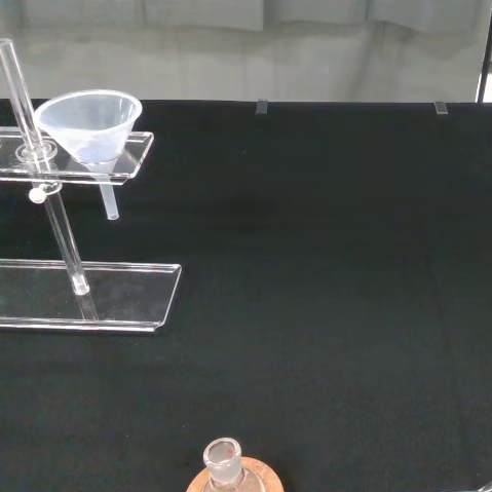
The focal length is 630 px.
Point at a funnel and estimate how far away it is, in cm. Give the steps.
Position in the image: (88, 123)
Endpoints: (46, 102), (125, 140)
Size in pixels = sqrt((125 - 46)^2 + (140 - 102)^2) = 88 px
Physical size: about 7.9 cm
Distance = focal length * physical size / size in pixels = 630 * 7.9 / 88 = 56.6 cm
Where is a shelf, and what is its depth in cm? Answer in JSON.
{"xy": [72, 169], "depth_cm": 55.6}
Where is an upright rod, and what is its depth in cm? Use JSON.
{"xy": [41, 175], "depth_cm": 55.2}
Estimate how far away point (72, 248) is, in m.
0.651
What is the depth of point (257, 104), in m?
1.048
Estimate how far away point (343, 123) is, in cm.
100.6
